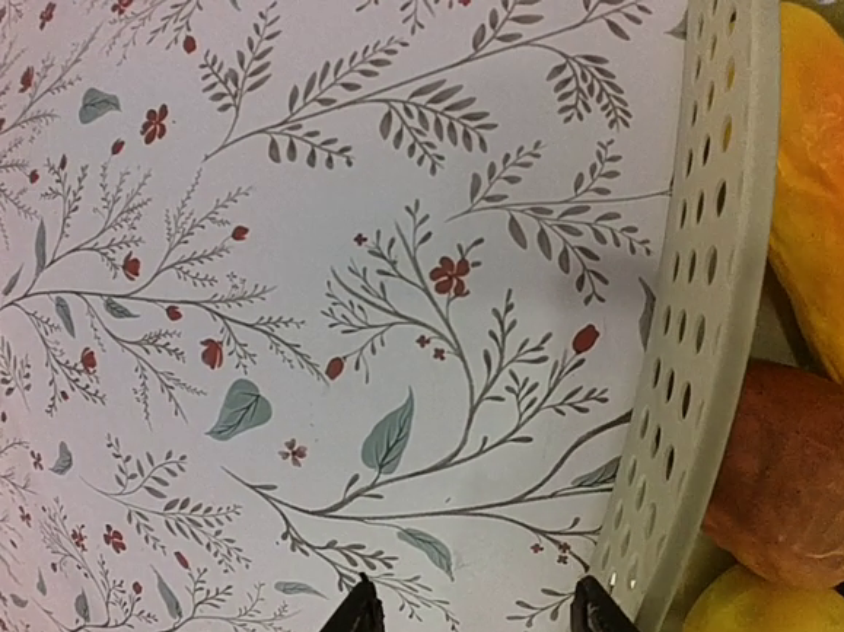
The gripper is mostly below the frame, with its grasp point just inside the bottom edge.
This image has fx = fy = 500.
Sideways adjustment for the basket at x=714, y=93 (centimetres)? A rough figure will do.

right 5 centimeters

In the end effector frame, what up/down move lines me up with the basket at x=714, y=93 (centimetres)? A rough figure will do.

up 10 centimeters

How far does the hand have to reach forward to get level with the basket at x=714, y=93 (centimetres)? A rough figure will do.

4 centimeters

